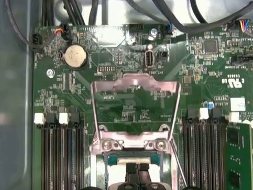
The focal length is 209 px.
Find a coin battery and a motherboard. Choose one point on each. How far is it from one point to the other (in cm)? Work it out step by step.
Coin battery: pixel (74, 55), depth ≈ 18.4 cm
Motherboard: pixel (209, 84), depth ≈ 18.6 cm
Gap across the image ≈ 12.4 cm
Depth gap = 18.6 - 18.4 = 0.2 cm
Distance = √(gap across the image² + depth gap²) = √(12.4² + 0.2²) = 12.4 cm
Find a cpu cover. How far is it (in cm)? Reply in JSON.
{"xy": [134, 81], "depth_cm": 18.4}
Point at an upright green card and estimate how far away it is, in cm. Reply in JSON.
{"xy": [239, 162], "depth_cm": 15.8}
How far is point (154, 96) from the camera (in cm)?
18.6
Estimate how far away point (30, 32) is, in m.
0.185
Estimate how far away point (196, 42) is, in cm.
18.9
